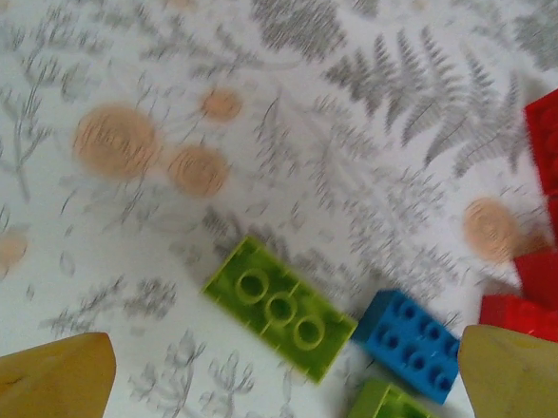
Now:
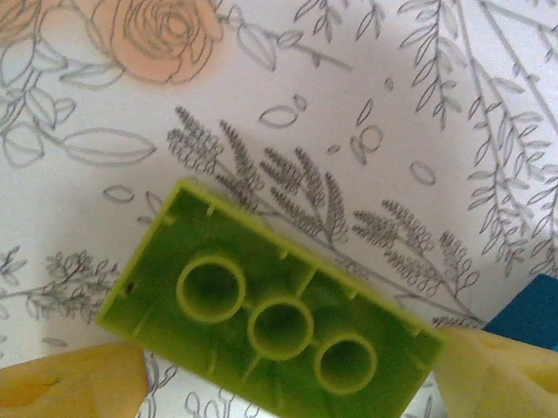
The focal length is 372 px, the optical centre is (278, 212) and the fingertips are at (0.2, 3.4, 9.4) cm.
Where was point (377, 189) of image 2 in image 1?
[305, 244]
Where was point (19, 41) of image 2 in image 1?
[134, 179]
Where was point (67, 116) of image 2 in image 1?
[154, 210]
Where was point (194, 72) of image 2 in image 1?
[215, 191]
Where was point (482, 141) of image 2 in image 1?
[351, 220]
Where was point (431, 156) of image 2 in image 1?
[328, 227]
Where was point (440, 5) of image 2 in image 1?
[324, 161]
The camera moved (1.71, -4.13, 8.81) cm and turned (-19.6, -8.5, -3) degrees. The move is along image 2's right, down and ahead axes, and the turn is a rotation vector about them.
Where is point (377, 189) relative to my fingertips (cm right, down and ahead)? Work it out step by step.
Same point in image 1: (305, 244)
Lens distortion: small
With the camera's turn undone = (305, 244) rotated by (19.6, 8.5, 3) degrees = (365, 117)
Parallax in y = 117 - 189 = -72 px
Pixels from centre = 117 - 212 = -95 px
Depth = (focal length * move down - pixels from centre * move ahead) / parallax = (372 * (-4.13) - (-95) * 8.81) / (-72) = (-1536.36 - (-836.95)) / (-72) = -699.41 / (-72) = 9.7 cm
Right of the camera = (x - centre x) * depth / focal length = (377 - 278) * 9.7 / 372 = 2.6 cm
Down from the camera = (y - centre y) * depth / focal length = (189 - 212) * 9.7 / 372 = -0.6 cm
Offset = (right, down, depth) - fingertips = (2.6, -0.6, 9.7) - (0.2, 3.4, 9.4) = (2.4, -4.0, 0.3) cm
Between the fingers? no
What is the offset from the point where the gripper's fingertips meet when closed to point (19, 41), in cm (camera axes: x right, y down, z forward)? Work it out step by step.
Same point in image 1: (134, 179)
Lens distortion: small
With the camera's turn undone = (134, 179) rotated by (19.6, 8.5, 3) degrees = (190, 39)
Parallax in x = 190 - 19 = 171 px
Pixels from centre = 190 - 278 = -88 px
Depth = (focal length * move right - pixels from centre * move ahead) / parallax = (372 * 1.71 - (-88) * 8.81) / 171 = (636.12 - (-775.28)) / 171 = 1411.4 / 171 = 8.3 cm
Right of the camera = (x - centre x) * depth / focal length = (19 - 278) * 8.3 / 372 = -5.8 cm
Down from the camera = (y - centre y) * depth / focal length = (41 - 212) * 8.3 / 372 = -3.8 cm
Offset = (right, down, depth) - fingertips = (-5.8, -3.8, 8.3) - (0.2, 3.4, 9.4) = (-6.0, -7.2, -1.1) cm
Between the fingers? no
